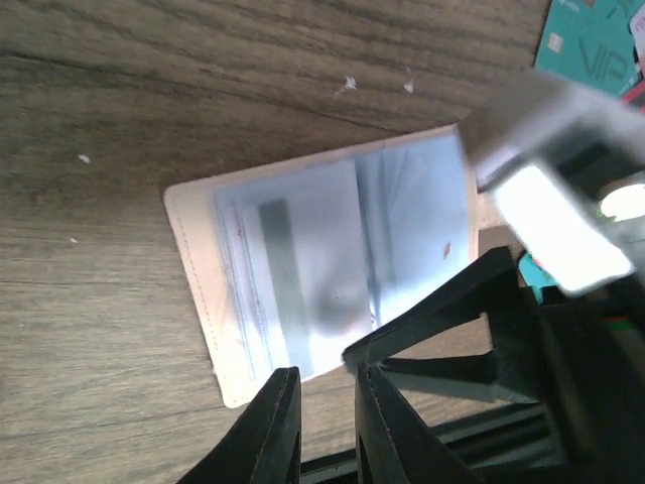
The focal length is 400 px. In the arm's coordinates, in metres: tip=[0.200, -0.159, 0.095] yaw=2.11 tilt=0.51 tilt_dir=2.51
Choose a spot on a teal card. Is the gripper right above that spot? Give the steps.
Teal card: at (588, 49)
Where the gripper would land: (239, 288)
Offset right in the picture ≈ 0.225 m
Offset up in the picture ≈ 0.113 m
Picture right, in the arm's axes = (cos(yaw), sin(yaw)) = (cos(2.11), sin(2.11)) = (-0.513, 0.858)
Picture up, in the arm's axes = (-sin(yaw), cos(yaw)) = (-0.858, -0.513)
Move = offset right × picture right + offset up × picture up = 0.225 × (-0.513, 0.858) + 0.113 × (-0.858, -0.513) = (-0.212, 0.135) m
Target = tip + move = (0.200, -0.159) + (-0.212, 0.135) = (-0.012, -0.024) m
Length of the move = √((-0.212)² + 0.135²) = 0.251 m
Lined up (within 0.02 m)? 0.251 ≥ 0.02, so no
